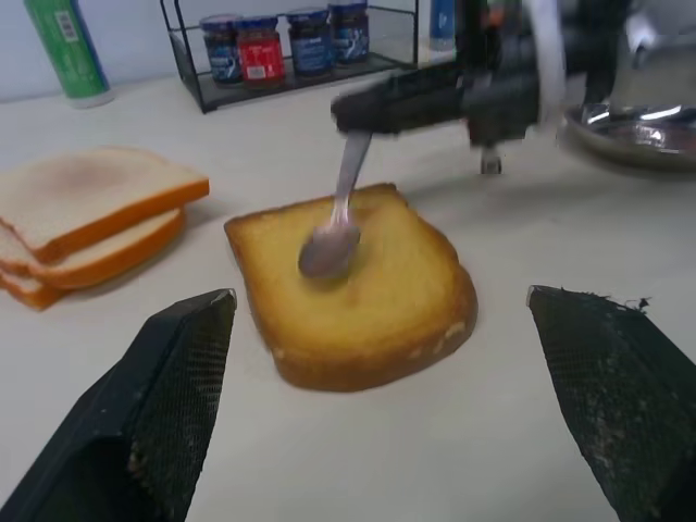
- Using depth, how far is the point at (141, 300) from the point at (79, 27)? Answer in inches. Digits only.
= 17.6
- Using depth, how far is the point at (587, 75) from the point at (482, 284)? Answer in inches. Digits only.
= 4.6
- Using depth, how far is the point at (302, 30) from the point at (452, 343)? Answer in inches. Digits only.
= 19.0
- Depth reading at the point at (141, 300)? Answer in inches. Digits only.
= 9.2
- Does the point at (655, 388) lie beyond 1 in of the camera?
= Yes.
- How far from the camera would you say the point at (587, 75) is? Answer in inches. Digits only.
= 8.3
- Estimate how far from the lens the point at (302, 30) is. Answer in inches. Digits only.
= 20.8
- How far from the camera would you say the point at (482, 284) is? Answer in inches. Digits only.
= 8.9
